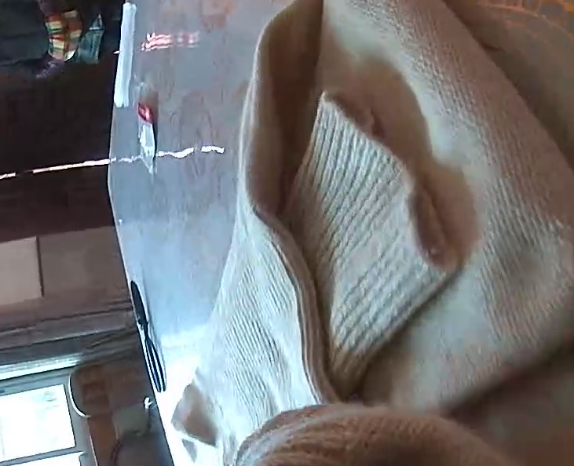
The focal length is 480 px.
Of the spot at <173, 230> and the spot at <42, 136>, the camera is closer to the spot at <173, 230>.
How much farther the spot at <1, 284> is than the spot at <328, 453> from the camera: 8.3 feet.
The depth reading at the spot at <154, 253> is 1.6 feet.
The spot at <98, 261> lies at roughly 9.6 feet from the camera.
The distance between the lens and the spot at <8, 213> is 9.7 feet.
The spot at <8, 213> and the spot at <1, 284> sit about 2.0 feet from each other.
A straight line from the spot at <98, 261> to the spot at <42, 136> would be 3.4 feet long.
